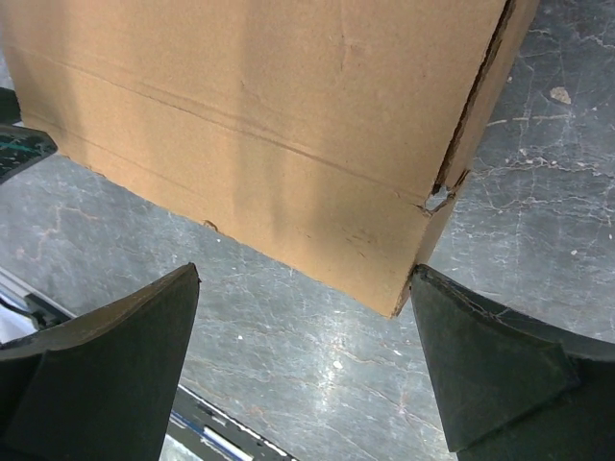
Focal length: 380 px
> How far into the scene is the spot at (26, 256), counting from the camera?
527 millimeters
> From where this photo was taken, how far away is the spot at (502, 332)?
82 millimeters
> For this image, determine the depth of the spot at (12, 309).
567 millimeters
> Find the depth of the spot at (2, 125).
197 millimeters
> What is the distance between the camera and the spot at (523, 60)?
162 millimeters
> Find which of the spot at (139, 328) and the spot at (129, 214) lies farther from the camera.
the spot at (129, 214)
